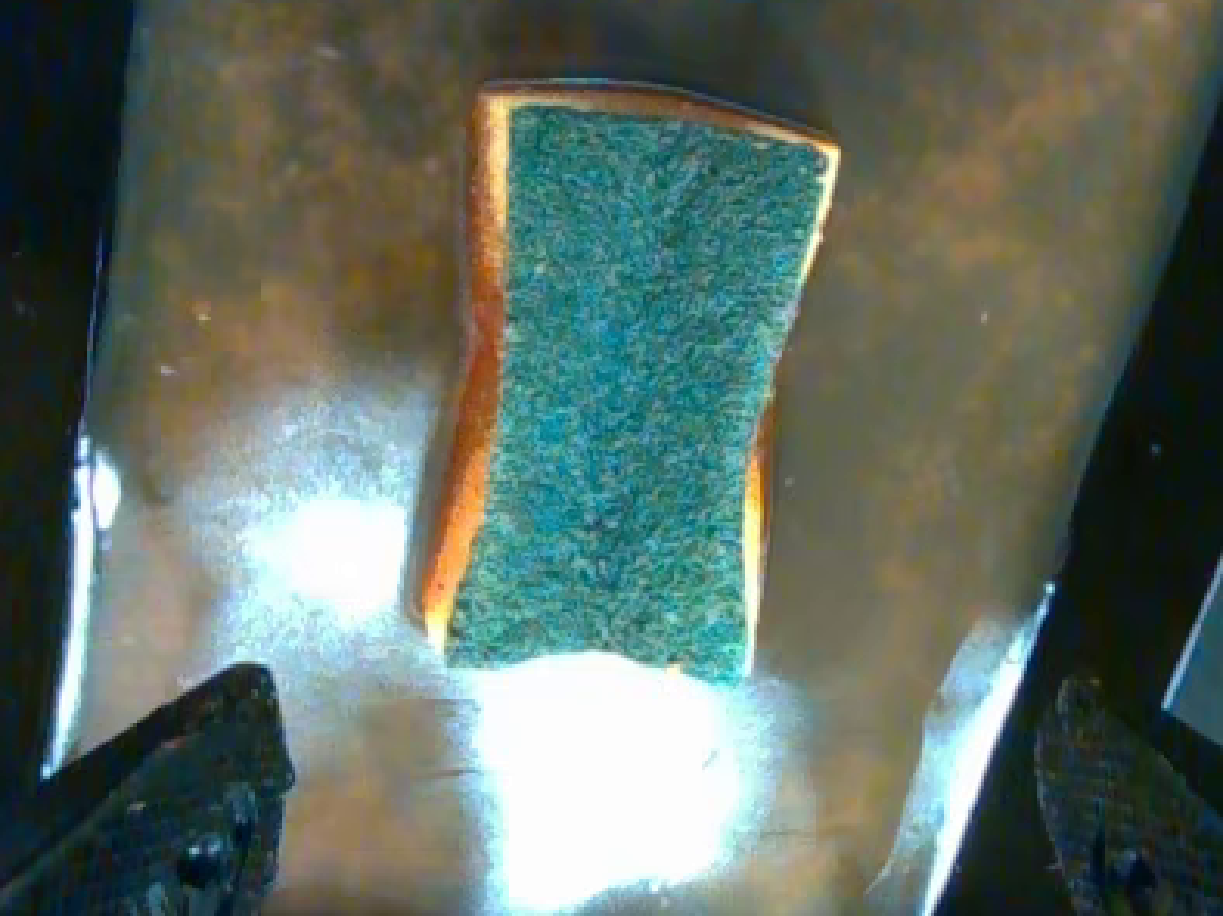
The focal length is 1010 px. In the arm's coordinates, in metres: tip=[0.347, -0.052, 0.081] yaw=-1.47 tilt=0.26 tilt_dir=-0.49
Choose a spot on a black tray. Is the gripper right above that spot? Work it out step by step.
Black tray: at (1187, 333)
Spot straight below the gripper: (603, 496)
Gap right in the picture: about 0.107 m
Gap up in the picture: about 0.020 m
Picture right, in the arm's axes = (cos(yaw), sin(yaw)) = (cos(-1.47), sin(-1.47)) = (0.101, -0.995)
Picture up, in the arm's axes = (-sin(yaw), cos(yaw)) = (0.995, 0.101)
Move = gap right * picture right + gap up * picture up = 0.107 * (0.101, -0.995) + 0.020 * (0.995, 0.101) = (0.031, -0.104) m
Target = tip + move = (0.347, -0.052) + (0.031, -0.104) = (0.378, -0.156) m
Length of the move = sqrt(0.031^2 + (-0.104)^2) = 0.109 m
Lined up (within 0.02 m)? 0.109 >= 0.02, so no
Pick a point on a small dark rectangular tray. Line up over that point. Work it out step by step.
Small dark rectangular tray: at (35, 271)
Spot straight below the gripper: (603, 496)
Gap right in the picture: about -0.083 m
Gap up in the picture: about 0.033 m
Picture right, in the arm's axes = (cos(yaw), sin(yaw)) = (cos(-1.47), sin(-1.47)) = (0.101, -0.995)
Picture up, in the arm's axes = (-sin(yaw), cos(yaw)) = (0.995, 0.101)
Move = gap right * picture right + gap up * picture up = -0.083 * (0.101, -0.995) + 0.033 * (0.995, 0.101) = (0.024, 0.086) m
Target = tip + move = (0.347, -0.052) + (0.024, 0.086) = (0.371, 0.034) m
Length of the move = sqrt(0.024^2 + 0.086^2) = 0.089 m
Lined up before moving (within 0.02 m)? 0.089 >= 0.02, so no
